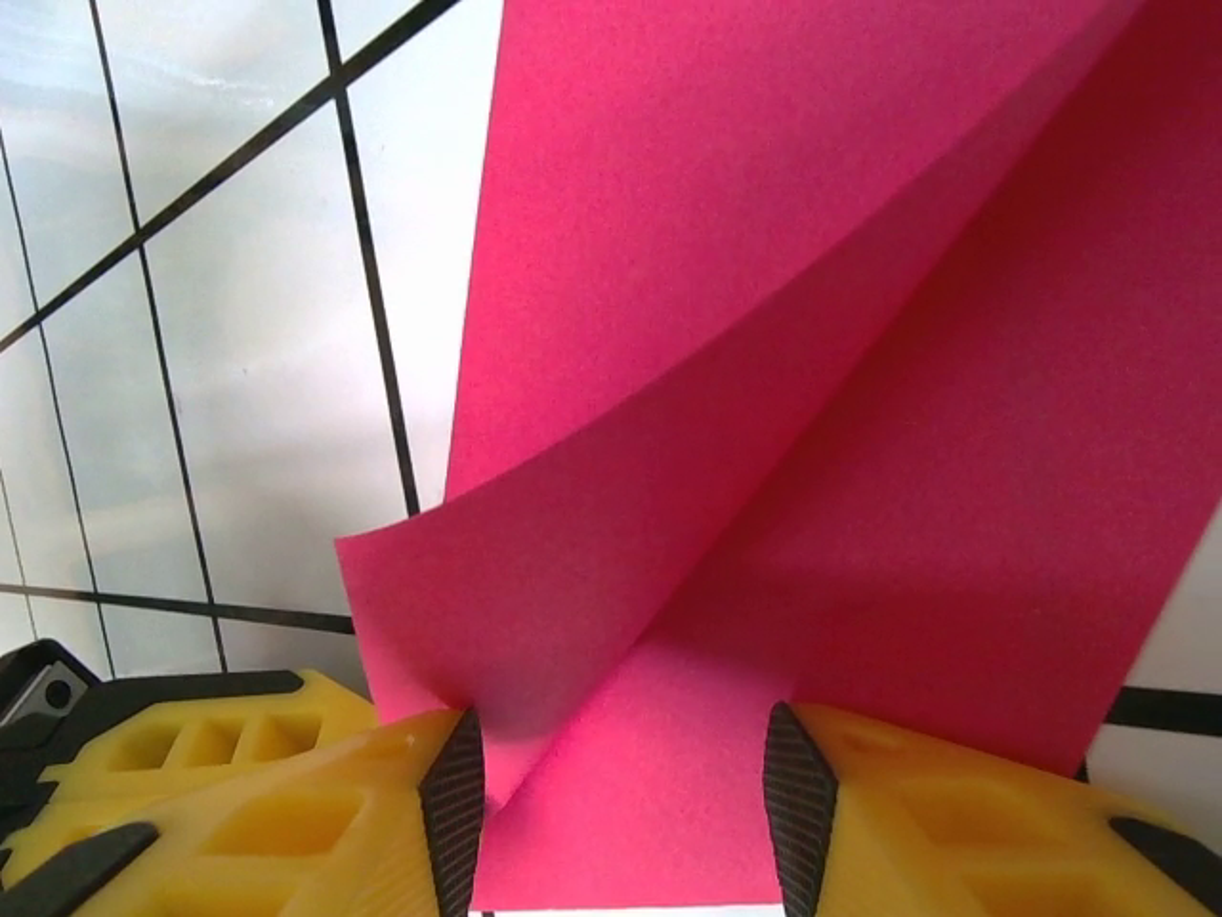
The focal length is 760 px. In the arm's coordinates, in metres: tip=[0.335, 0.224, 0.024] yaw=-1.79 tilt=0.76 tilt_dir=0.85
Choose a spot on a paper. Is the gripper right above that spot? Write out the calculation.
Paper: pixel (770, 459)
Going straight down, the gripper lands at: (684, 710)
Error right in the image ≈ 0.014 m
Error up in the image ≈ 0.036 m
Image right, in the arm's axes = (cos(yaw), sin(yaw)) = (cos(-1.79), sin(-1.79)) = (-0.217, -0.976)
Image up, in the arm's axes = (-sin(yaw), cos(yaw)) = (0.976, -0.217)
Move = error right · image right + error up · image up = 0.014 · (-0.217, -0.976) + 0.036 · (0.976, -0.217) = (0.032, -0.021) m
Goal = tip + move = (0.335, 0.224) + (0.032, -0.021) = (0.367, 0.203) m
Distance to move = √(0.032² + (-0.021)²) = 0.038 m
Lined up (within 0.02 m)? 0.038 ≥ 0.02, so no
